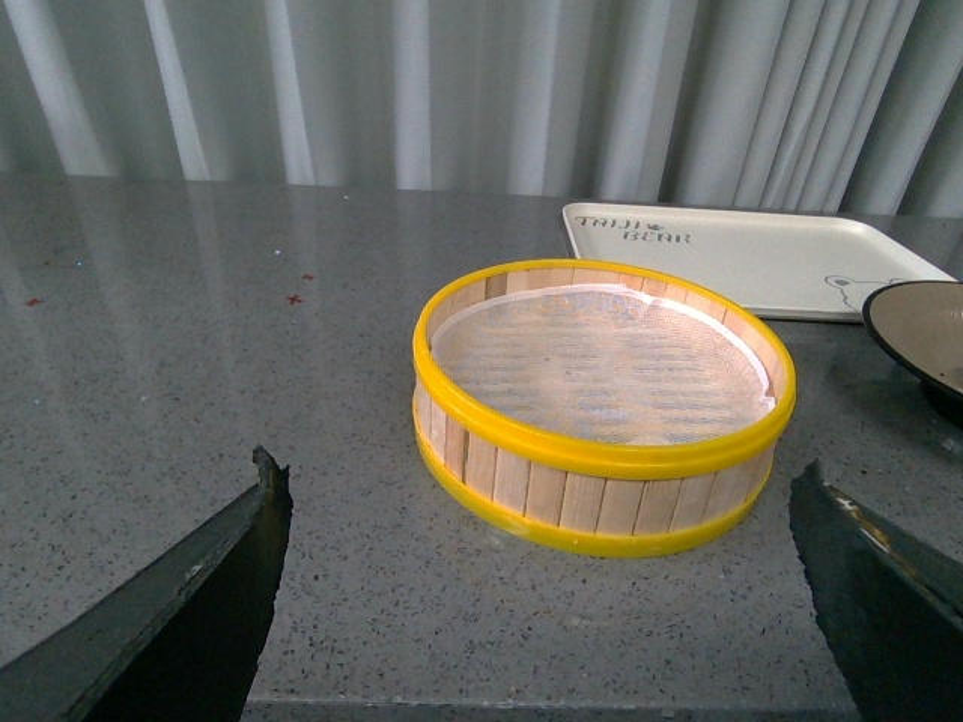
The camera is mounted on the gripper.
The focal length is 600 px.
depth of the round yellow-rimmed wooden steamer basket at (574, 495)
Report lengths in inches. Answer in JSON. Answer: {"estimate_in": 11.0}
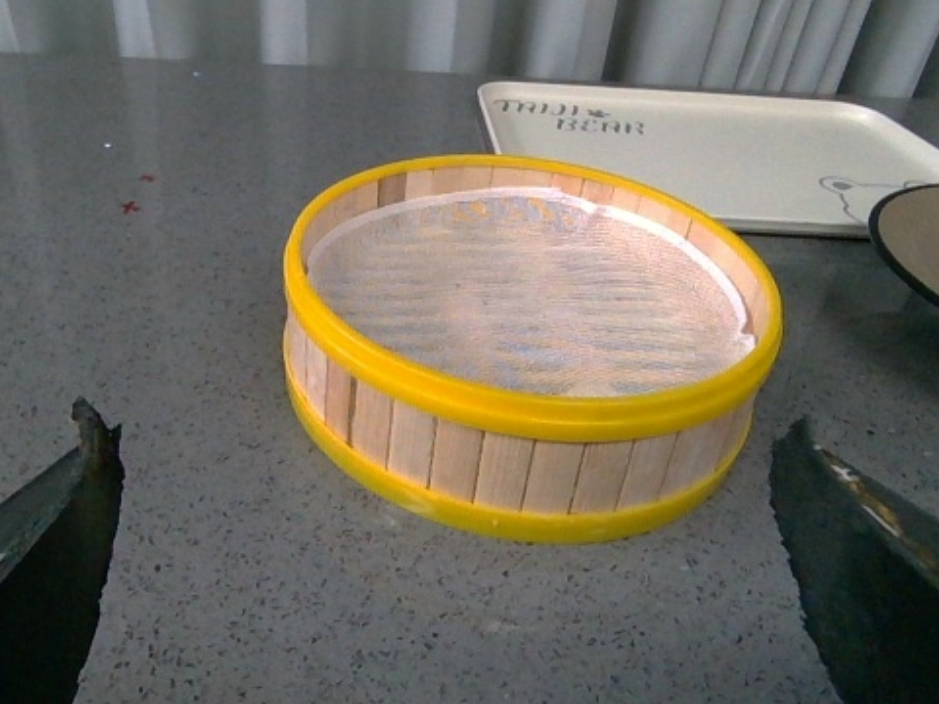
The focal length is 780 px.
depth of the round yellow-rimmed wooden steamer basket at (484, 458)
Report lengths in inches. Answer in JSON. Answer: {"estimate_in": 11.0}
